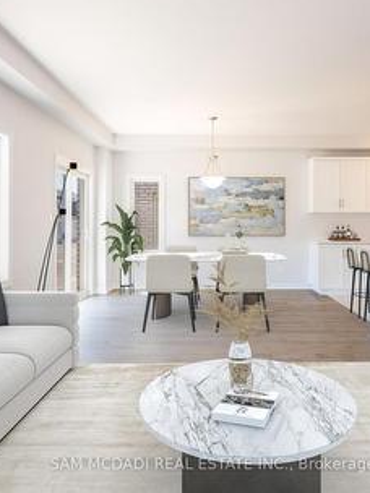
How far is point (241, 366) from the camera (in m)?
2.05
